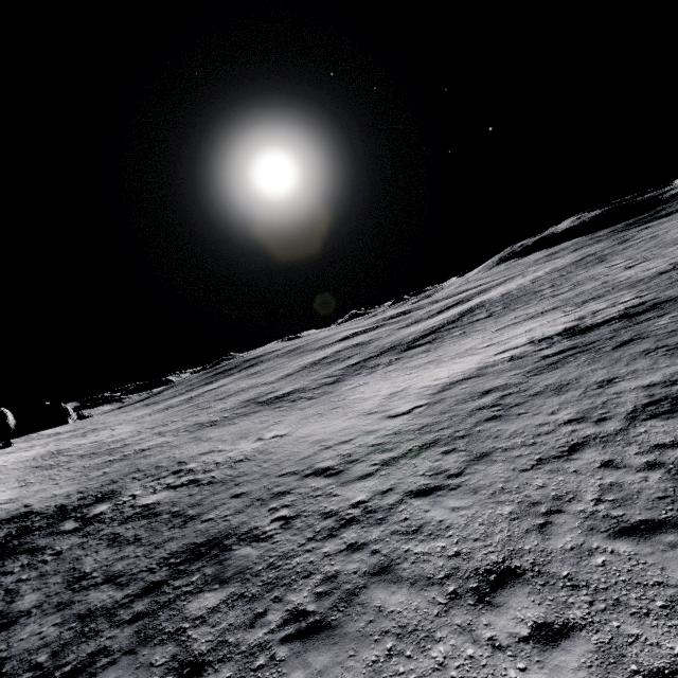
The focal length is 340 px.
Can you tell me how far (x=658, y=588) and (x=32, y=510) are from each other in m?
28.3

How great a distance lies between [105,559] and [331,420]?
10.9 meters

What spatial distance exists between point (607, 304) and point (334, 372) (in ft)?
75.3

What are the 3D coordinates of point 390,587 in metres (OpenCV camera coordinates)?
(0.95, 4.59, 6.26)

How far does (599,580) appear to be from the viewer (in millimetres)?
4906

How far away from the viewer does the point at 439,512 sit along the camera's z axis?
304 inches

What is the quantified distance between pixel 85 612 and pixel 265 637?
22.2ft

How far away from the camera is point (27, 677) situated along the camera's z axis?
25.7ft

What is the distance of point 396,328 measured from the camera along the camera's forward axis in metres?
55.4

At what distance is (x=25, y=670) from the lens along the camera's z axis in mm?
8078

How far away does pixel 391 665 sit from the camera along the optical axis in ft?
16.1

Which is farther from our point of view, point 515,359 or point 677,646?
point 515,359

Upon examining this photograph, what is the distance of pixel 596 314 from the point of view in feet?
61.3

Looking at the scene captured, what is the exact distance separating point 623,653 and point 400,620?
295 cm

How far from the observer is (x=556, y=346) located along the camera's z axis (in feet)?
53.5

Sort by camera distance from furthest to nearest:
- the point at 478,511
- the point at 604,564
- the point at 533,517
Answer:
1. the point at 478,511
2. the point at 533,517
3. the point at 604,564

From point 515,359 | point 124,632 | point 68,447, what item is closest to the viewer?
point 124,632

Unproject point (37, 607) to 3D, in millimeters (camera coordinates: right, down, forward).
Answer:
(-9398, 8374, 10570)

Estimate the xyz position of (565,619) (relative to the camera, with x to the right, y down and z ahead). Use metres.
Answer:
(3.07, 3.80, 4.60)

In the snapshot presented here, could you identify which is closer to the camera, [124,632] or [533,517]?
[533,517]

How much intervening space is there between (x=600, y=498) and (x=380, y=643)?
470 cm

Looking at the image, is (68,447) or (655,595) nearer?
(655,595)

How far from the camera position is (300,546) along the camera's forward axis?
8562 millimetres
